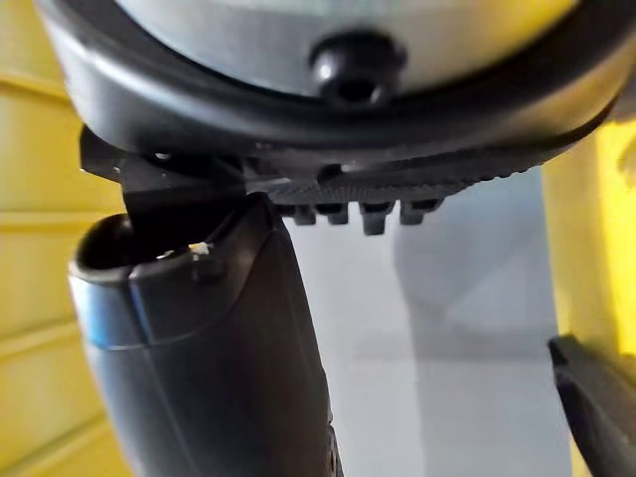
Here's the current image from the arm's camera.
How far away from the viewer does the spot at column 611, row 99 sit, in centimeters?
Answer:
Seen from the camera, the spot at column 611, row 99 lies at a depth of 5.1 cm.
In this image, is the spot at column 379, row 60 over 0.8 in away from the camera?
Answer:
Yes
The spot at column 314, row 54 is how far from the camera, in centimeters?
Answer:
The distance between the lens and the spot at column 314, row 54 is 4.6 cm.
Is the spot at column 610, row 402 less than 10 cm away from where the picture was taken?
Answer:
Yes
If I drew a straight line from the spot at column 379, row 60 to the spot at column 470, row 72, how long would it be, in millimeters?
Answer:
Straight-line distance, the spot at column 379, row 60 to the spot at column 470, row 72: 15 mm.
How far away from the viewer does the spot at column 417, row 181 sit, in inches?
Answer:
Measured from the camera, the spot at column 417, row 181 is 2.6 in away.
